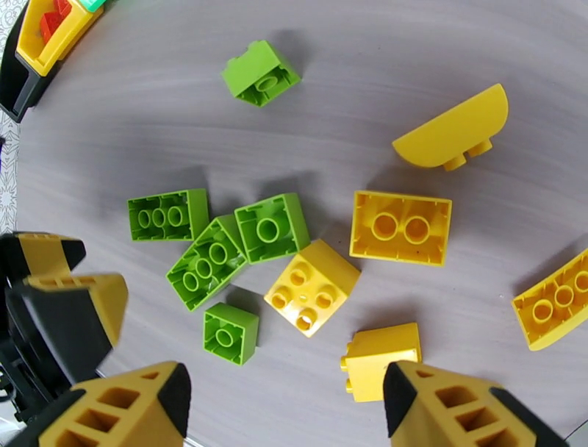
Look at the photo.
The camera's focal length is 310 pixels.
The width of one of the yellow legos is 3 cm.
